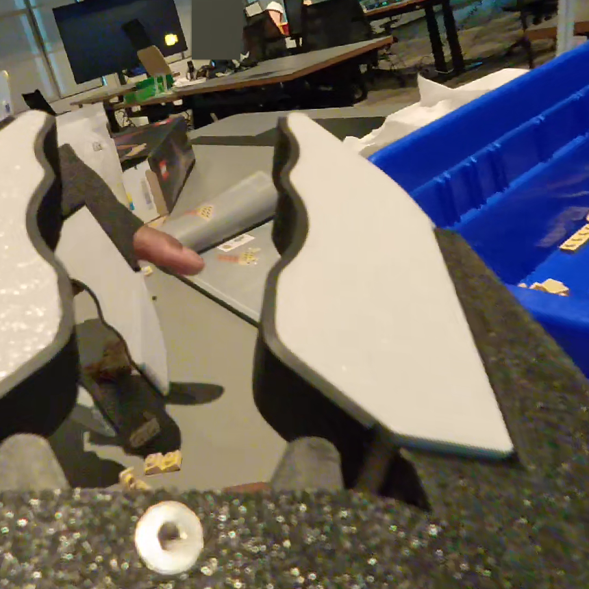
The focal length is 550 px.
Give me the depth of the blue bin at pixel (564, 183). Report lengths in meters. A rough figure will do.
0.36 meters
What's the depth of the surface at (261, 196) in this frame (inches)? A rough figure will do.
19 inches
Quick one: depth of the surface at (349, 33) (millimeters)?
3460 millimeters
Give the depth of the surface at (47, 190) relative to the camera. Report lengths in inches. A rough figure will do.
4 inches
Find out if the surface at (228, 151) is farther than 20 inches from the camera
yes
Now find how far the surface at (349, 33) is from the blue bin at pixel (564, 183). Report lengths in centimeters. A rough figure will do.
351 centimeters
